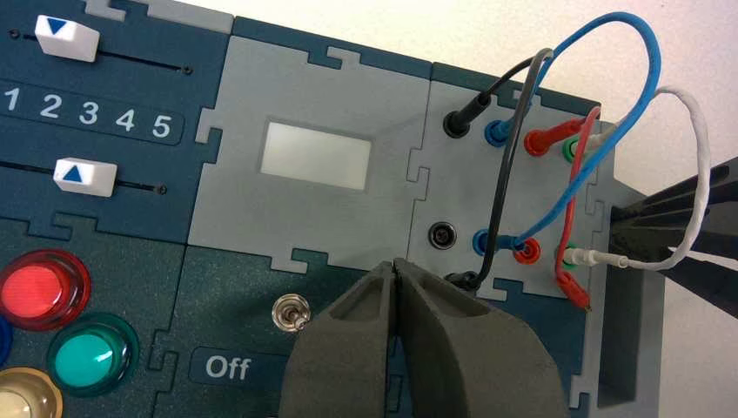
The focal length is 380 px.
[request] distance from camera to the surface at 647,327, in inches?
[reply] 7.6 inches
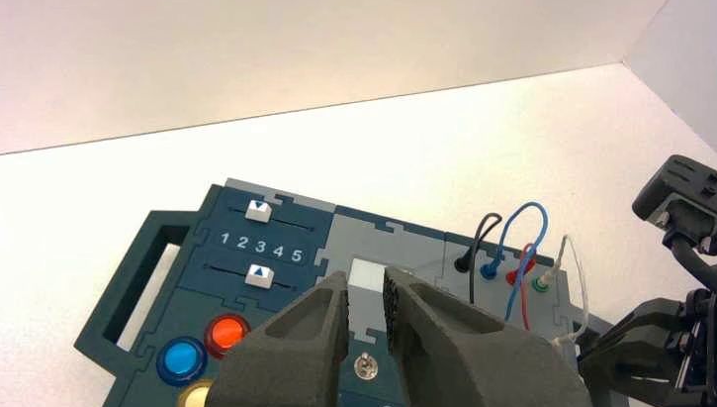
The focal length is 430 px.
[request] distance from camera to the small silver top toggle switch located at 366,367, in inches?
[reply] 11.8 inches
